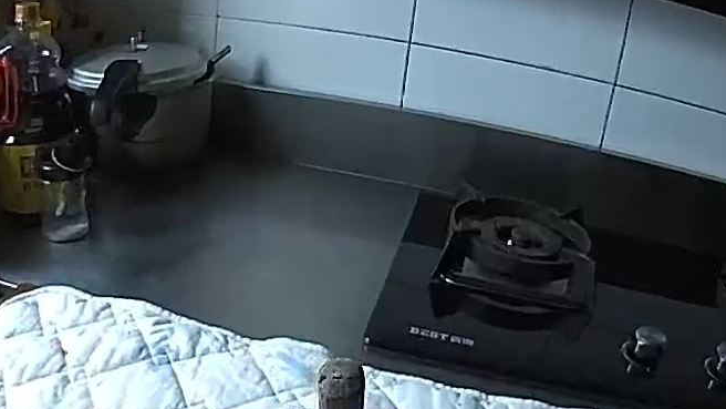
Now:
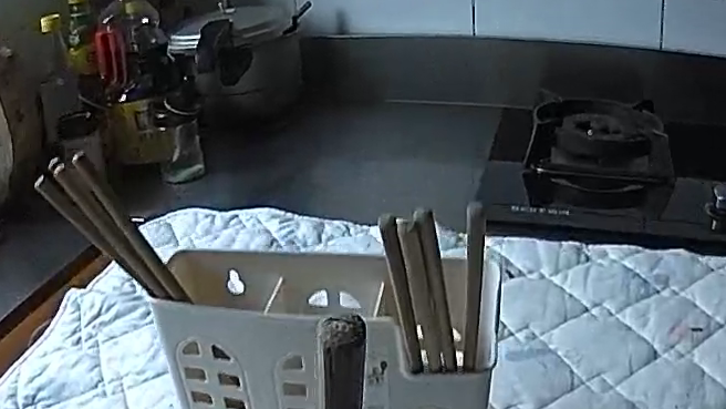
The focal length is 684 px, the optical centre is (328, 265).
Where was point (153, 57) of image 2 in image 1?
[47, 99]
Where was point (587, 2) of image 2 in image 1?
[528, 90]
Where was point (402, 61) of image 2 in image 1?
[319, 125]
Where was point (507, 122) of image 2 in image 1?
[423, 206]
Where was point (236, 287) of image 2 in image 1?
out of view
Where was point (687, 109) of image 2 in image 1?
[618, 216]
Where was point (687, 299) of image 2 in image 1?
out of view
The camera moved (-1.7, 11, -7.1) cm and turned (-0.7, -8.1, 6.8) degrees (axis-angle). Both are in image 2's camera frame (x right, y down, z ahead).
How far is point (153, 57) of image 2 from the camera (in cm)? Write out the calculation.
Match in image 1: (47, 99)
Lens distortion: too large to triangulate
Depth by eye ~ 92.4 cm
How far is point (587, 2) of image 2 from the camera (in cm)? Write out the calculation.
Match in image 1: (528, 90)
Lens distortion: too large to triangulate
Depth by eye ~ 101.5 cm
